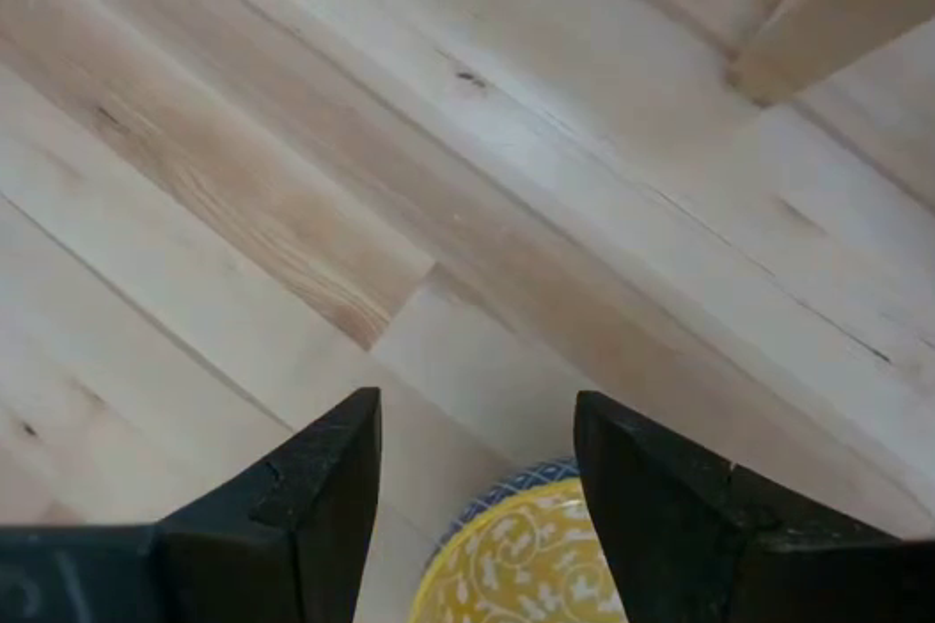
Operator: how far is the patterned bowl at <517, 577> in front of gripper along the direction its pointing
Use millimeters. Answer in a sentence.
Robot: The along-axis distance from the fingertips to the patterned bowl at <517, 577> works out to 67 millimeters.
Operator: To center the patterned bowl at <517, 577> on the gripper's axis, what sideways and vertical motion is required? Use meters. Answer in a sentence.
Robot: The alignment correction needed for the patterned bowl at <517, 577> in the gripper's frame is 0.022 meters right and 0.108 meters down.
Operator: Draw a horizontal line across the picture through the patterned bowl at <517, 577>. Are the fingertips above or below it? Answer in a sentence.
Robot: The fingertips appear above the patterned bowl at <517, 577> in the picture.
